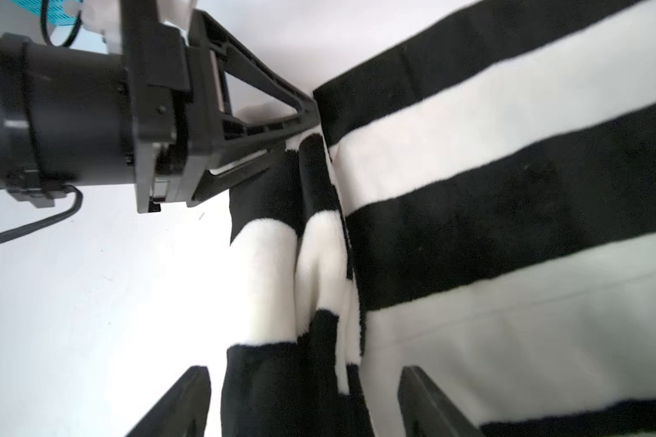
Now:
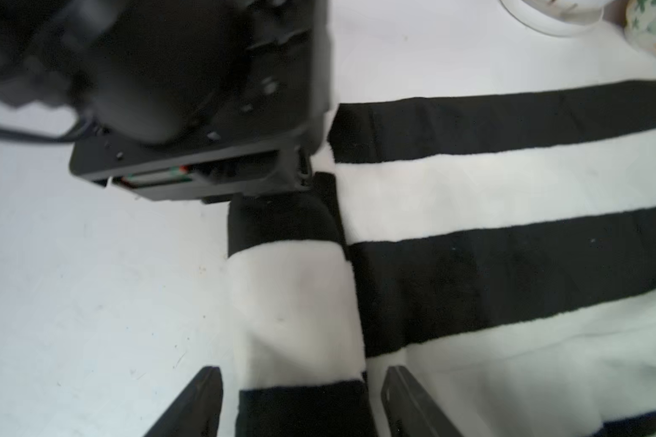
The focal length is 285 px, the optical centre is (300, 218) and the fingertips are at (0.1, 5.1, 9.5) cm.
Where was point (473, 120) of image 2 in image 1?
[539, 4]
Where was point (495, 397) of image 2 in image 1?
[603, 331]
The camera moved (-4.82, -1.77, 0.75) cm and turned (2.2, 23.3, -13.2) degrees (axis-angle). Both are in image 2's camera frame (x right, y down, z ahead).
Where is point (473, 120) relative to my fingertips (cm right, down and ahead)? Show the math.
Match in image 1: (539, 4)
Lens distortion: small
Without the rotation = (539, 4) rotated by (-2.2, -23.3, 13.2) degrees = (412, 99)
Parallax in x = 412 - 473 = -61 px
Pixels from centre = 412 - 300 = 112 px
Depth = (focal length * move right - pixels from centre * move ahead) / parallax = (285 * (-4.82) - 112 * 0.75) / (-61) = (-1373.7 - 84) / (-61) = -1457.7 / (-61) = 23.9 cm
Right of the camera: about 14.6 cm
Down from the camera: about -7.7 cm
From the fingertips = (right, down, depth) - fingertips = (14.6, -7.7, 23.9) - (0.1, 5.1, 9.5) = (14.5, -12.8, 14.4) cm
Between the fingers? no
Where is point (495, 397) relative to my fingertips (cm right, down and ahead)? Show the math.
Match in image 1: (603, 331)
Lens distortion: small
Without the rotation = (603, 331) rotated by (-2.2, -23.3, 13.2) degrees = (403, 354)
Parallax in x = 403 - 495 = -92 px
Pixels from centre = 403 - 300 = 103 px
Depth = (focal length * move right - pixels from centre * move ahead) / parallax = (285 * (-4.82) - 103 * 0.75) / (-92) = (-1373.7 - 77.25) / (-92) = -1450.95 / (-92) = 15.8 cm
Right of the camera: about 10.8 cm
Down from the camera: about 9.3 cm
From the fingertips = (right, down, depth) - fingertips = (10.8, 9.3, 15.8) - (0.1, 5.1, 9.5) = (10.7, 4.2, 6.3) cm
Between the fingers? no
